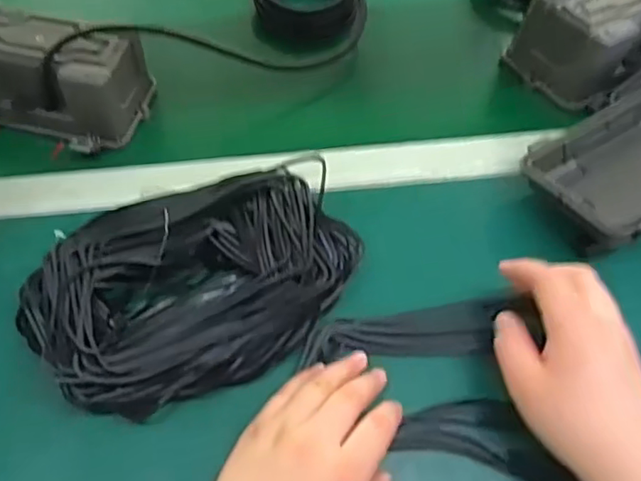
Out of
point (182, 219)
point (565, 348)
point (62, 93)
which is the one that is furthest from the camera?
point (62, 93)

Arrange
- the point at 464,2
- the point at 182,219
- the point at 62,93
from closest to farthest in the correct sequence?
1. the point at 182,219
2. the point at 62,93
3. the point at 464,2

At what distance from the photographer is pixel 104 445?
36.9cm

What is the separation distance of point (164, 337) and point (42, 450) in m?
0.108

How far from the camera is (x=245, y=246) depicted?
41.3cm

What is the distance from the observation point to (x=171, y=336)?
37.4 cm

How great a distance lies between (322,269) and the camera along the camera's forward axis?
40.3cm

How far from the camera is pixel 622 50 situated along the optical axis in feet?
1.798

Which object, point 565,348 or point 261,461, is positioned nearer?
point 261,461

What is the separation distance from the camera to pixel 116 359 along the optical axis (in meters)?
0.355

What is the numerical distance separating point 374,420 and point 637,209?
265 mm

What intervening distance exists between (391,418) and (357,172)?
222 mm

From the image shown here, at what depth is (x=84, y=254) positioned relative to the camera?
0.377 m

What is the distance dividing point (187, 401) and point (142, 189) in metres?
0.190

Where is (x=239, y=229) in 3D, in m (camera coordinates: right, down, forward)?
(-0.062, -0.009, 0.418)

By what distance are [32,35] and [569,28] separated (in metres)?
0.486

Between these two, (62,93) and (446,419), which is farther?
(62,93)

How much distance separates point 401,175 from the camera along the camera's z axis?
51.4 cm

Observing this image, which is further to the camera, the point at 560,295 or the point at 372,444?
the point at 560,295

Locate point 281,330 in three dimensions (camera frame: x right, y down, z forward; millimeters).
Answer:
(-29, 59, 391)

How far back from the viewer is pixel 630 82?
53.4 cm

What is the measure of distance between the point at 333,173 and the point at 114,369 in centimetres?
25.4

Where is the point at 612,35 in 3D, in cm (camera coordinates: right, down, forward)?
(24.8, -17.9, 51.2)
